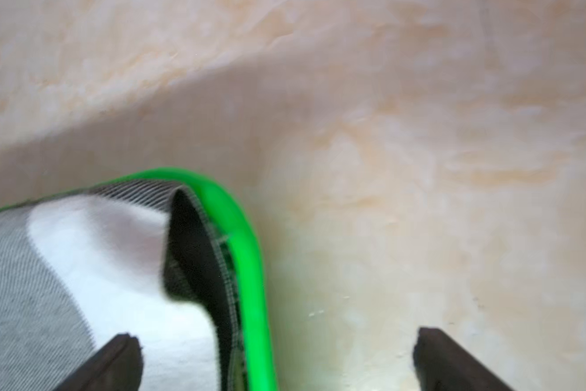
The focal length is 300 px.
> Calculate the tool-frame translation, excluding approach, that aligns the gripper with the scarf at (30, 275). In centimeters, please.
Left by 14.6 centimeters, down by 3.7 centimeters.
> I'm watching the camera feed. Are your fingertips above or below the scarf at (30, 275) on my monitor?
Below.
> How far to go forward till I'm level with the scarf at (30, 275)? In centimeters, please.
7.6 centimeters.
